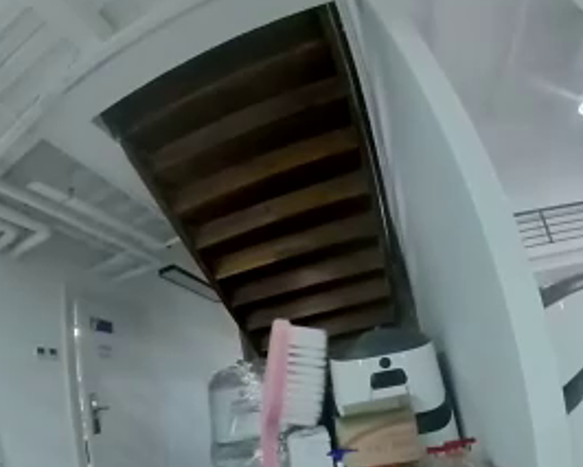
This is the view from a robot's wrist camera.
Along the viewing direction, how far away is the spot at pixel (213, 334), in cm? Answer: The depth is 387.6 cm.
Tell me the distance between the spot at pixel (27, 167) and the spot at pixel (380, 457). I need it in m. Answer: That's roughly 2.507 m.
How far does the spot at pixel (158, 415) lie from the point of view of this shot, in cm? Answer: Somewhere near 281.6 cm.
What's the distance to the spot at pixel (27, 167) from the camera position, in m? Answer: Around 1.858 m.
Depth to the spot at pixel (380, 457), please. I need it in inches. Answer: Roughly 38.2 in.
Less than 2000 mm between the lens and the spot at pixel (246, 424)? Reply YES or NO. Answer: YES
